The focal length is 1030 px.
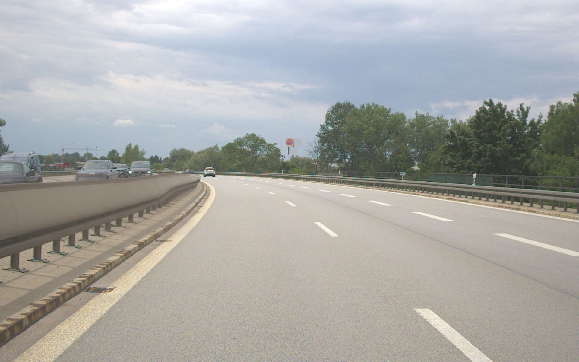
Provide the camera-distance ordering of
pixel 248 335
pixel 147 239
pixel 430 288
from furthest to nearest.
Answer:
pixel 147 239 → pixel 430 288 → pixel 248 335

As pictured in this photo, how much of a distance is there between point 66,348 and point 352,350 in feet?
7.66

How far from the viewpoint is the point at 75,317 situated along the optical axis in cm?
1023

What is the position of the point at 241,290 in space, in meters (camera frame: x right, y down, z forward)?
(-0.55, 1.35, 12.44)

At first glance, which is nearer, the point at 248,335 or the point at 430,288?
the point at 248,335

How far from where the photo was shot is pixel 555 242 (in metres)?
19.9

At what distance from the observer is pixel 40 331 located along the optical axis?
9.30m

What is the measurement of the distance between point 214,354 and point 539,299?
16.0ft

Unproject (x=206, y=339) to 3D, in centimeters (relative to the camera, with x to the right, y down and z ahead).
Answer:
(-69, 138, 883)

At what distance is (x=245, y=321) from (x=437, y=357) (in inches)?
96.2

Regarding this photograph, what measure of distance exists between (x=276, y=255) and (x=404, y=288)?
16.2 ft

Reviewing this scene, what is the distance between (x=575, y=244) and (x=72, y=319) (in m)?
12.3

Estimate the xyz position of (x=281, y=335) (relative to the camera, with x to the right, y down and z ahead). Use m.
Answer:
(-0.05, 1.39, 9.19)

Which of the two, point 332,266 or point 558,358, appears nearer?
point 558,358

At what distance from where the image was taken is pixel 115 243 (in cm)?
1784

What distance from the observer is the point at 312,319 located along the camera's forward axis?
1007 cm

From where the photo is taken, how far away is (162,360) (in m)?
7.95

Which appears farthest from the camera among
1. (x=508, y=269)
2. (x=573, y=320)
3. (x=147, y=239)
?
(x=147, y=239)

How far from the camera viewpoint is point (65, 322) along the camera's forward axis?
32.6 feet

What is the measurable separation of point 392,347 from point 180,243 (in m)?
11.9

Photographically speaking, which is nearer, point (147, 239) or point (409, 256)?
point (409, 256)

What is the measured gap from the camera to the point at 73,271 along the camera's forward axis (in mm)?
13195

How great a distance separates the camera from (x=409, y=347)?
336 inches
